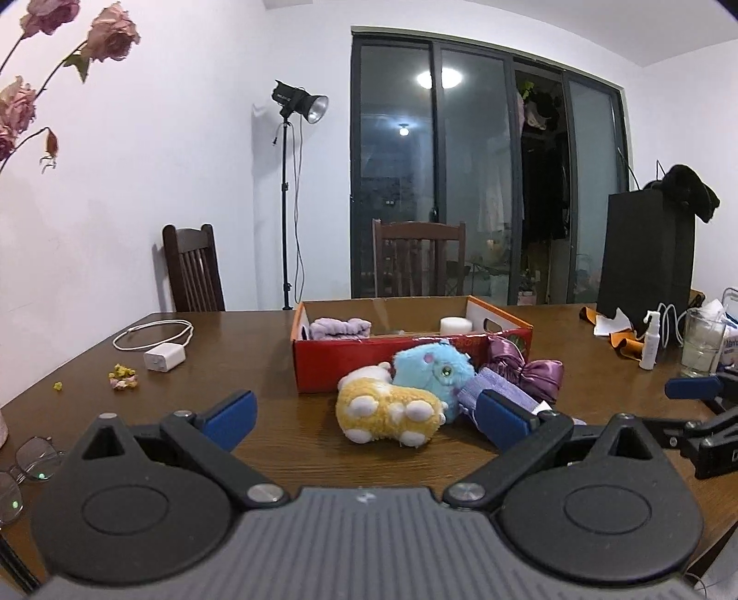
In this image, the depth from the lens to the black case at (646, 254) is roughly 56.1 cm.
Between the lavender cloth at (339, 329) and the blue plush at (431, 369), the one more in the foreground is the blue plush.
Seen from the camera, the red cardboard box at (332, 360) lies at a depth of 40.6 cm.
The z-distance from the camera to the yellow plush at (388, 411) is 30.6 cm.
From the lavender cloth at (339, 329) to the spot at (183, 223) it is 79.9 cm.
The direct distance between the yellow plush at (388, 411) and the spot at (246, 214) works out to 180.3 cm.
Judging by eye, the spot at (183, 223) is 102.2 cm from the camera.
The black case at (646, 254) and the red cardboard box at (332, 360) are 69.1 cm apart.
